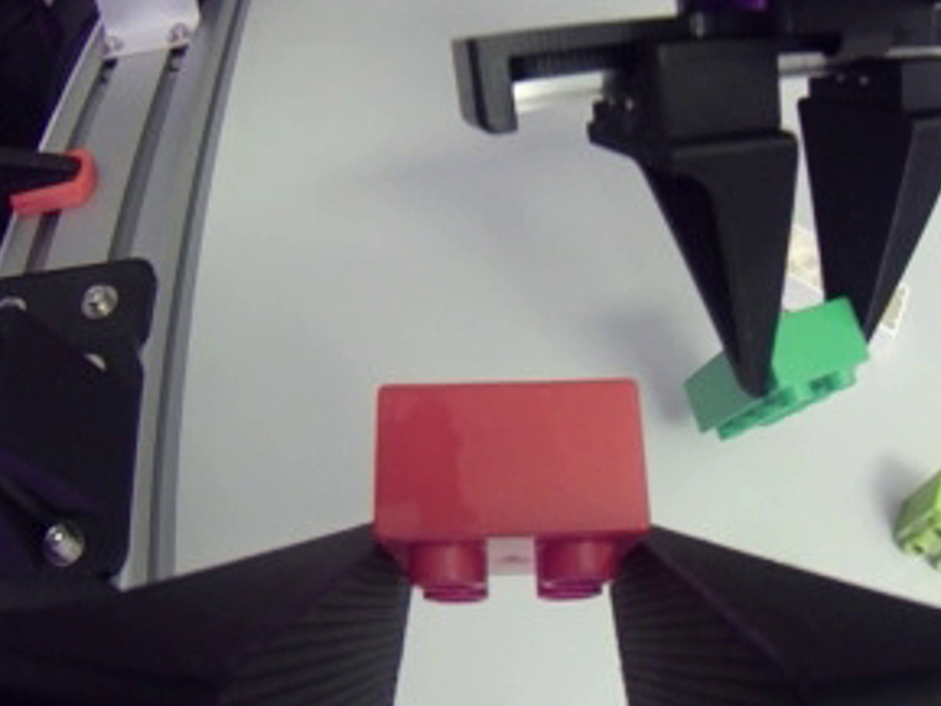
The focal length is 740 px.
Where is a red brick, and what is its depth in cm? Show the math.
Position in the image: (509, 483)
Opposite edges: (375, 496), (645, 487)
Size in pixels = √((645 - 375)² + (496 - 487)²) = 270 px
True size ≈ 3.3 cm
Distance from the camera = focal length · true size / size in pixels = 740 · 3.3 / 270 = 9.0 cm
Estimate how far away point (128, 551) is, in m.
0.190
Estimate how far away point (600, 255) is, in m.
0.318
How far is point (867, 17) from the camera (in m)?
0.141
